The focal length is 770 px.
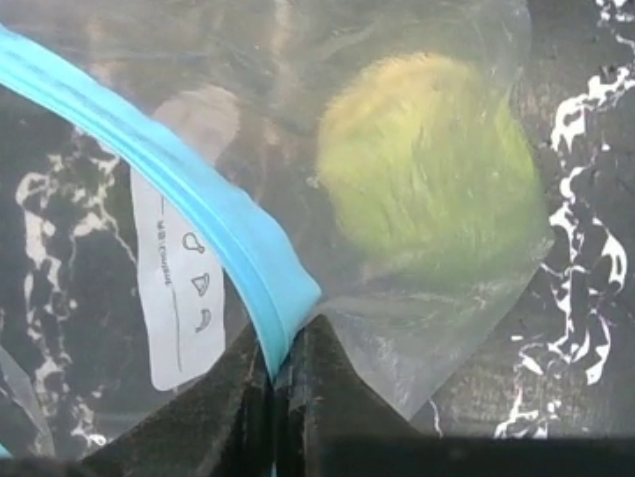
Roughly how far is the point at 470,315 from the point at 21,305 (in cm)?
24.3

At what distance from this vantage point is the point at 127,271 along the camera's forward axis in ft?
1.354

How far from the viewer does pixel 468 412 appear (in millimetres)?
407

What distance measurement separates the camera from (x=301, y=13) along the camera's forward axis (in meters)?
0.396

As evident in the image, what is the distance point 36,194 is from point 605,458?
1.360 ft

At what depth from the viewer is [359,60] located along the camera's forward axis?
1.288 ft

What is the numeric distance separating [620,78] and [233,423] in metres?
0.353

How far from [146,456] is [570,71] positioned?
1.176ft

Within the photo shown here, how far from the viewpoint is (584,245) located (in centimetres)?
39.6

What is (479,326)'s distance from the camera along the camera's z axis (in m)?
0.396

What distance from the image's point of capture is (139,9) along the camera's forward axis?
1.326 ft

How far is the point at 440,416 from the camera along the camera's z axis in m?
0.408

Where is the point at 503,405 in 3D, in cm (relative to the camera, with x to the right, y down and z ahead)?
(9.9, 8.9, 40.5)

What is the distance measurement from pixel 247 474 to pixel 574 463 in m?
0.070

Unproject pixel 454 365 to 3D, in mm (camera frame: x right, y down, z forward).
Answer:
(72, 67, 401)

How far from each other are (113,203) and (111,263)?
0.032 m

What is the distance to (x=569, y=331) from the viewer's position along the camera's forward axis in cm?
40.0

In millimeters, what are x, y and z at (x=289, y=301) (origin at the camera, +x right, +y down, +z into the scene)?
(-5, 11, 133)
